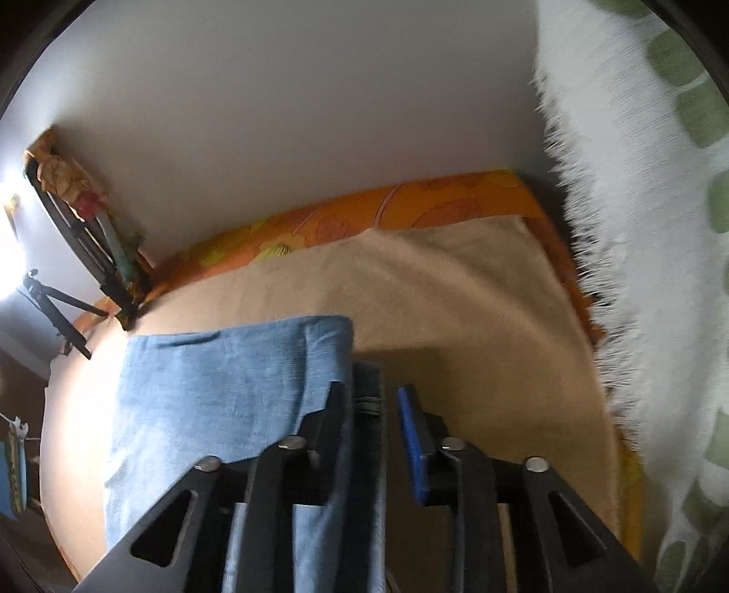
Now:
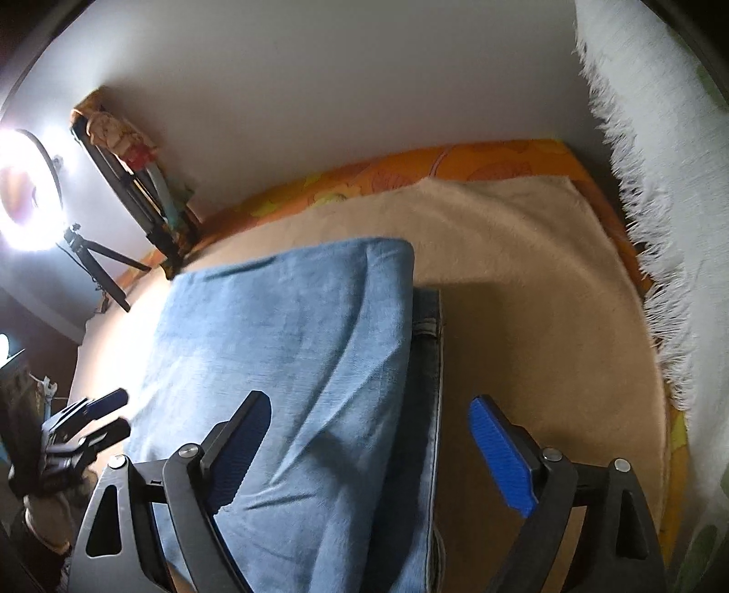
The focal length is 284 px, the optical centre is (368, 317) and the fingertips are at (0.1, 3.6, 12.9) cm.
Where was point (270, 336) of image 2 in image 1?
[223, 417]
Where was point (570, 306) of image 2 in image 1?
[518, 366]
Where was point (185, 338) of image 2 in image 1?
[145, 407]
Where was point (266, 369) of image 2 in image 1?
[223, 450]
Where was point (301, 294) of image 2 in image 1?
[248, 375]
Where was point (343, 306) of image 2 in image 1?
[287, 391]
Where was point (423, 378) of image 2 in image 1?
[367, 460]
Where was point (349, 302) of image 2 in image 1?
[293, 387]
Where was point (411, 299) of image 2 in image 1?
[351, 382]
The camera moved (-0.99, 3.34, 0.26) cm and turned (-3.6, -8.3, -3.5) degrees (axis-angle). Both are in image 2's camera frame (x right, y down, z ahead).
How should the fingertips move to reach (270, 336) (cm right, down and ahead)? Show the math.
Match in image 1: (223, 417)
Lens distortion: too large to triangulate
Estimated depth ≈ 16.2 cm
Right of the camera ≈ -5.9 cm
Down from the camera ≈ 1.1 cm
From the fingertips = (right, down, depth) - fingertips = (-5.9, 1.1, 16.2) - (0.1, 3.6, 12.9) = (-6.0, -2.5, 3.3) cm
If I closed now, would that point be between the fingertips? no
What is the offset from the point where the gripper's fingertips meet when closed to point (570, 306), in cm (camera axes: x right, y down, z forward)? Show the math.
Match in image 1: (518, 366)
Lens distortion: too large to triangulate
Estimated depth ≈ 13.9 cm
Right of the camera ≈ 12.1 cm
Down from the camera ≈ -0.7 cm
From the fingertips = (right, down, depth) - fingertips = (12.1, -0.7, 13.9) - (0.1, 3.6, 12.9) = (12.0, -4.3, 1.0) cm
If I closed now, would that point be between the fingertips? no
